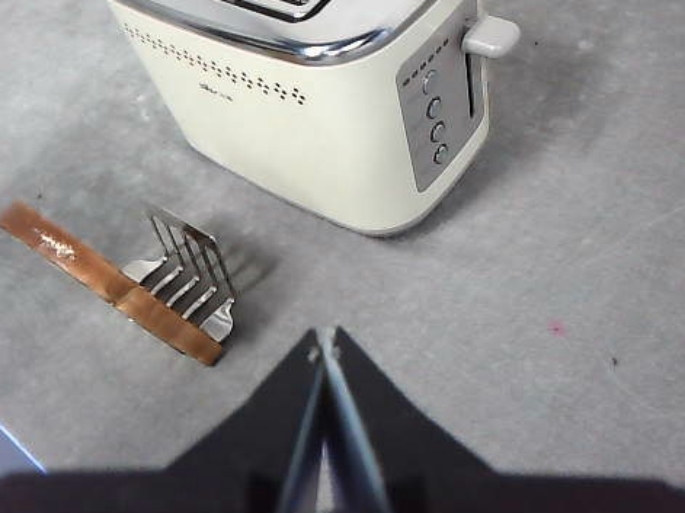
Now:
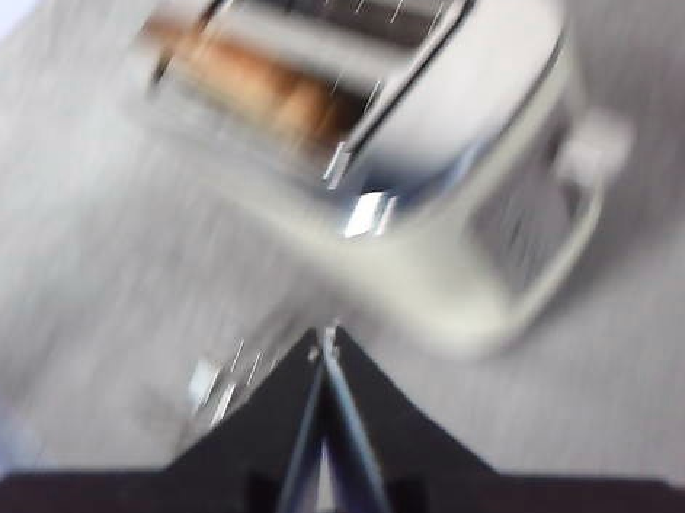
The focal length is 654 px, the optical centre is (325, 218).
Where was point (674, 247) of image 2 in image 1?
[542, 161]
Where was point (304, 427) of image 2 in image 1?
on the gripper
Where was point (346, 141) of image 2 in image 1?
[308, 4]
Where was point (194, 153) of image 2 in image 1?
[163, 29]
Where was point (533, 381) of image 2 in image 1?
[432, 259]
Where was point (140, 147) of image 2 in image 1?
[70, 92]
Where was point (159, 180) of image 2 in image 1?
[89, 119]
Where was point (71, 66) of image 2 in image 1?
out of view
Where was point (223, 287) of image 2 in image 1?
[153, 202]
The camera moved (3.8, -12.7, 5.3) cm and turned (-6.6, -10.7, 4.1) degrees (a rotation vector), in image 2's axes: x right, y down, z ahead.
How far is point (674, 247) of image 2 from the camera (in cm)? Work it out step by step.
In image 1: (542, 161)
Lens distortion: small
Corrected for the turn = (542, 161) rotated by (6.6, 10.7, -4.1) degrees = (686, 54)
Disparity in y = 54 - 247 = -193 px
Pixels from centre = 54 - 218 = -164 px
Depth = (focal length * move down - pixels from centre * move ahead) / disparity = (654 * (-12.7) - (-164) * 5.3) / (-193) = (-8305.8 - (-869.2)) / (-193) = -7436.6 / (-193) = 38.5 cm
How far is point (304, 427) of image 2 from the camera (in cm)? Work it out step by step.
In image 1: it moves with the camera, so can't triangulate
Estimated depth: about 9.2 cm
